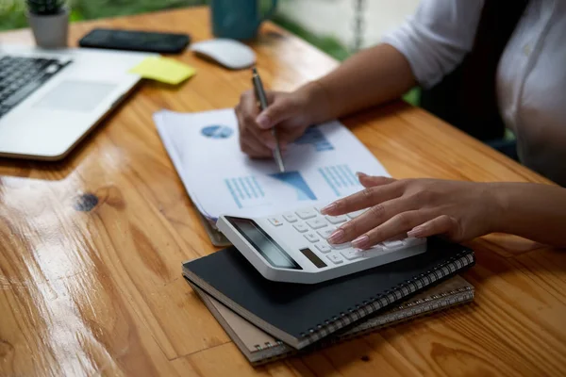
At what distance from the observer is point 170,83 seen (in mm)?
1137

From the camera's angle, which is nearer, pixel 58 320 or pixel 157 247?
pixel 58 320

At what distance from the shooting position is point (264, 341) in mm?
571

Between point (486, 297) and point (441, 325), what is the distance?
7 centimetres

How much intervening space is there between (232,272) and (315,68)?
67 centimetres

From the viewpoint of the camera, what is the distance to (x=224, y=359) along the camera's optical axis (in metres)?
0.57

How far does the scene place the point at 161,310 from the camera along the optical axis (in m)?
0.63

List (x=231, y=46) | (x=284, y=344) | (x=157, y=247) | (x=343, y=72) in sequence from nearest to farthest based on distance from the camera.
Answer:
1. (x=284, y=344)
2. (x=157, y=247)
3. (x=343, y=72)
4. (x=231, y=46)

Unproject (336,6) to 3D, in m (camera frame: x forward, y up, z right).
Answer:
(3.40, 0.95, 0.28)

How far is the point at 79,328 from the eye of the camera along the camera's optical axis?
0.60 metres

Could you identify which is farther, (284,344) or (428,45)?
(428,45)

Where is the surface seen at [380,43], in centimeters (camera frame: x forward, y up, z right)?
(112, 25, 17)

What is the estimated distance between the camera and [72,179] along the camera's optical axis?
0.85 m

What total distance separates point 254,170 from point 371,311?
34cm

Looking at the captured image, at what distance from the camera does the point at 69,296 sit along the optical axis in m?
0.64

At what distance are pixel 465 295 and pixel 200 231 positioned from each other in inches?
11.9

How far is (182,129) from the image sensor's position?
0.98 m

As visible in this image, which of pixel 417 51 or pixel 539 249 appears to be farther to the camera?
pixel 417 51

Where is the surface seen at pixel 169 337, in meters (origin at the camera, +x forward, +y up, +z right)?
(0.59, -0.14, -0.10)

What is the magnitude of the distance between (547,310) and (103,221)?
1.63 feet

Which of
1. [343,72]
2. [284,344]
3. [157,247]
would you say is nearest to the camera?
[284,344]

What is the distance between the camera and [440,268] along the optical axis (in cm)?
65

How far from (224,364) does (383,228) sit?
0.22 m
